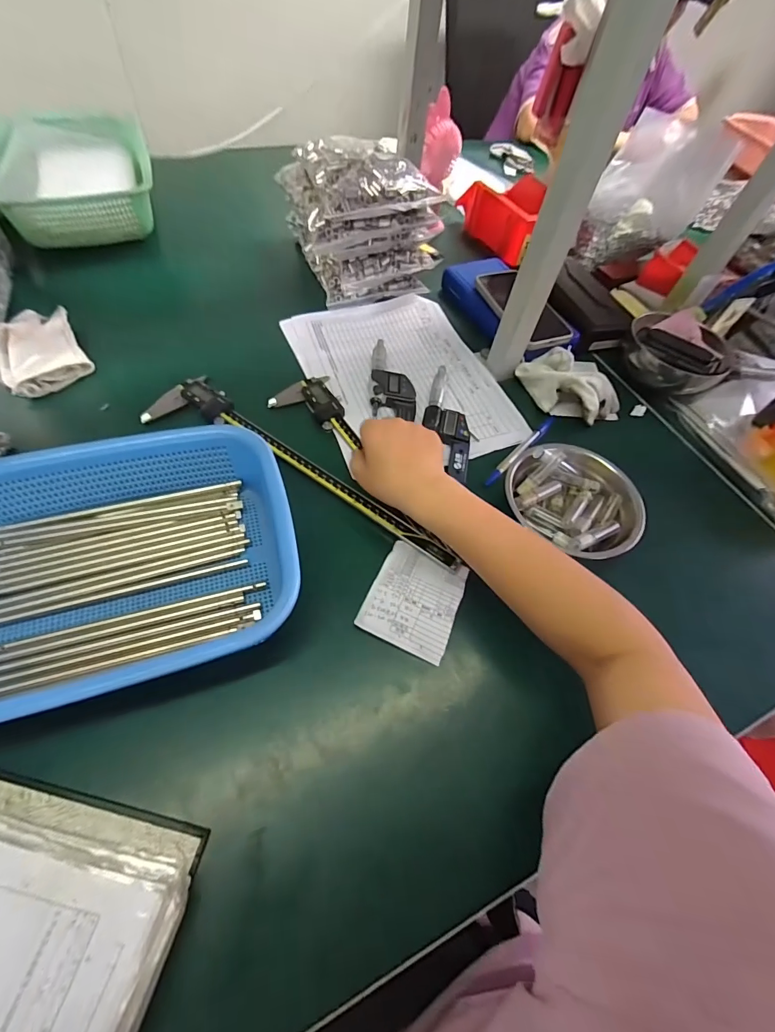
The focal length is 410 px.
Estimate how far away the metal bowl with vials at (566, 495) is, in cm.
40.4
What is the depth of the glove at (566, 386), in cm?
50.8
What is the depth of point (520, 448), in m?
0.463
